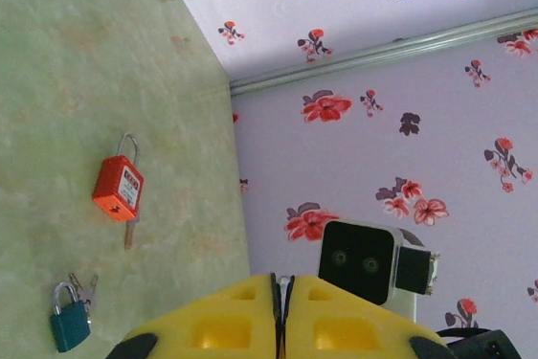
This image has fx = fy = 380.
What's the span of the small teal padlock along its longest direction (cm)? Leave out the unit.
4.3
